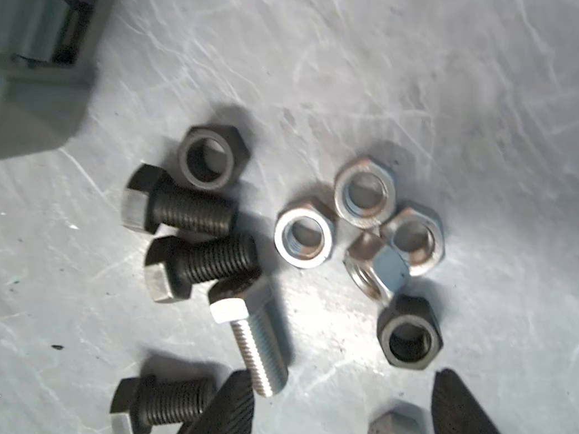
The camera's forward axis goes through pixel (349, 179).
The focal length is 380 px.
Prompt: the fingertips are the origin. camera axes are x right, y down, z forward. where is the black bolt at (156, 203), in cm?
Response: -7.0, -4.1, 4.9

